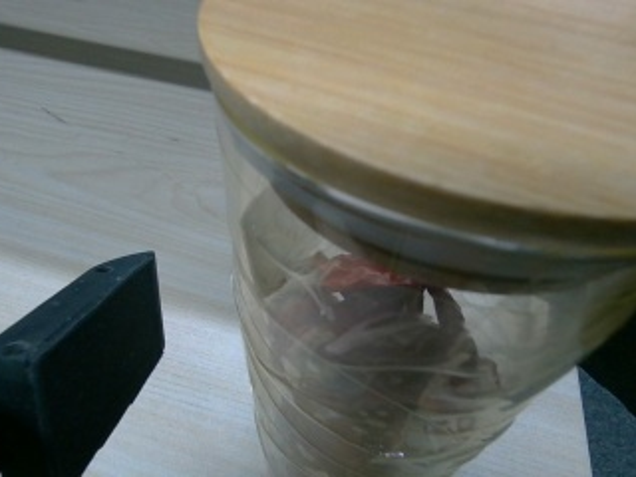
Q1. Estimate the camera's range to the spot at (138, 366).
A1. Roughly 80 millimeters from the viewpoint.

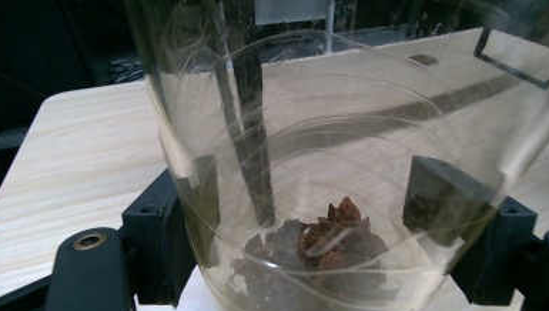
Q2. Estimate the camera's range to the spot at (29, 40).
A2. Roughly 1284 millimeters from the viewpoint.

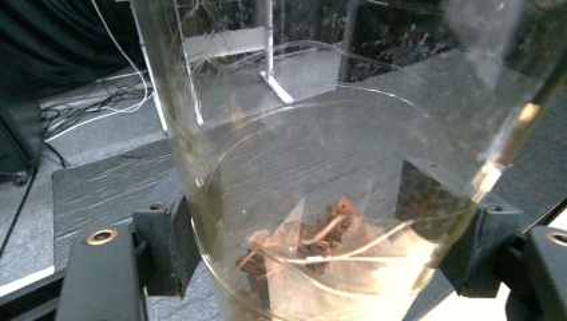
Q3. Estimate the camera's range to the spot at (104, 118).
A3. Roughly 1722 millimeters from the viewpoint.

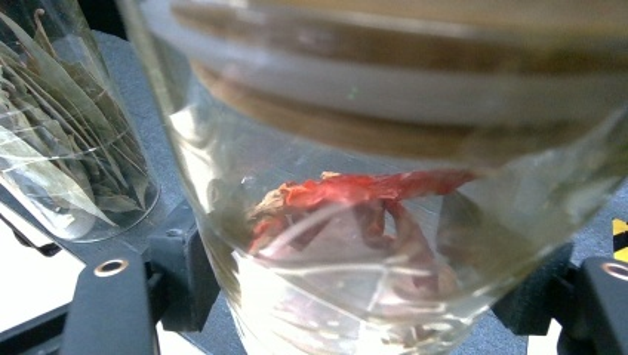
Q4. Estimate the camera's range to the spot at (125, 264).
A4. Roughly 64 millimeters from the viewpoint.

